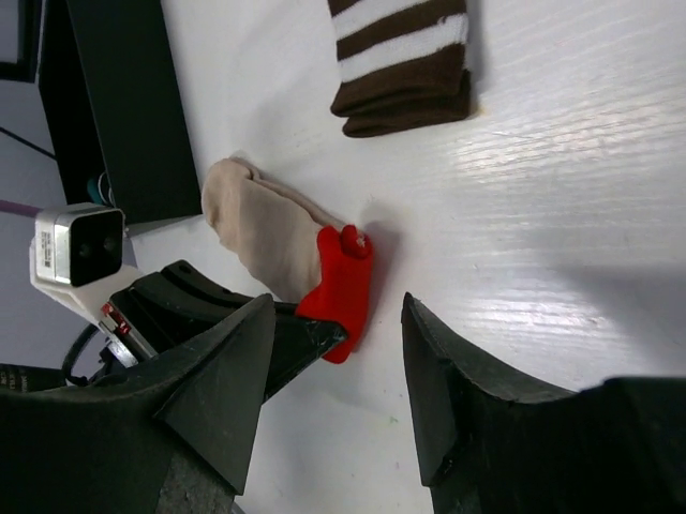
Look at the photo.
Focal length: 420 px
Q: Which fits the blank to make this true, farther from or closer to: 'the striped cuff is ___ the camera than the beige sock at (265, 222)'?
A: closer to
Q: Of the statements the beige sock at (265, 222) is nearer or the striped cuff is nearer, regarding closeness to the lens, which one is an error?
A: the beige sock is nearer
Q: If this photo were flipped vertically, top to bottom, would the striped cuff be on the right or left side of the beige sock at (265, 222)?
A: right
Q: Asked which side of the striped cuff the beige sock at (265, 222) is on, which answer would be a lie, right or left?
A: right
